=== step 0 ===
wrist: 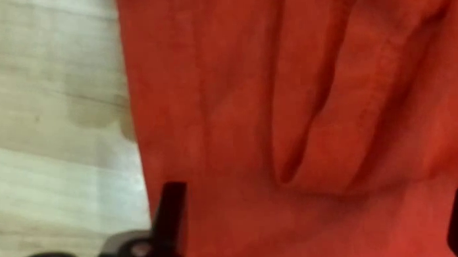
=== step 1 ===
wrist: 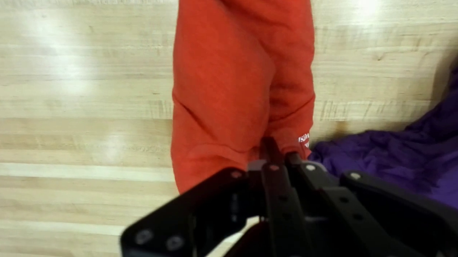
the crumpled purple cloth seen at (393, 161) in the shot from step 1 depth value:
265 millimetres.
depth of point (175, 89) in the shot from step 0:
158 millimetres.
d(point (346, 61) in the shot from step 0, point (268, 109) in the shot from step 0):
30 millimetres.
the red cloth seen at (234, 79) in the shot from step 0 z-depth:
159 millimetres.
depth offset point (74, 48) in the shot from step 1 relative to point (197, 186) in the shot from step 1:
179 millimetres.
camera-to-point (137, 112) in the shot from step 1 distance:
325 millimetres.
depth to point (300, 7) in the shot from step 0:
150 millimetres.
